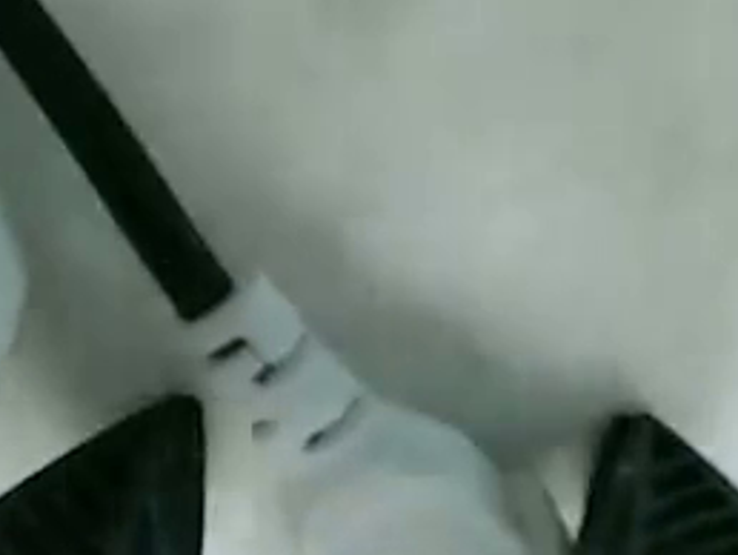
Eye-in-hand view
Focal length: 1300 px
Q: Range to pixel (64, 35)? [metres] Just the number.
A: 0.097
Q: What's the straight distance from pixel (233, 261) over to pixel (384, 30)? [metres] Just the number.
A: 0.023
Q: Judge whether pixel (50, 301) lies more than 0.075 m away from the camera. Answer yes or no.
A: yes
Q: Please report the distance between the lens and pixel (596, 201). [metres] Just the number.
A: 0.108
